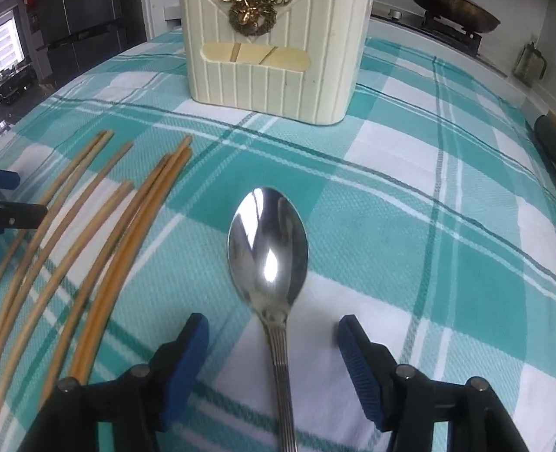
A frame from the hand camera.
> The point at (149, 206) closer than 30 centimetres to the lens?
Yes.
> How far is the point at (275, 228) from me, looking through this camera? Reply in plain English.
Approximately 13 centimetres.
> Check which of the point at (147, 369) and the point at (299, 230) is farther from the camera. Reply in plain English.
The point at (299, 230), by depth.
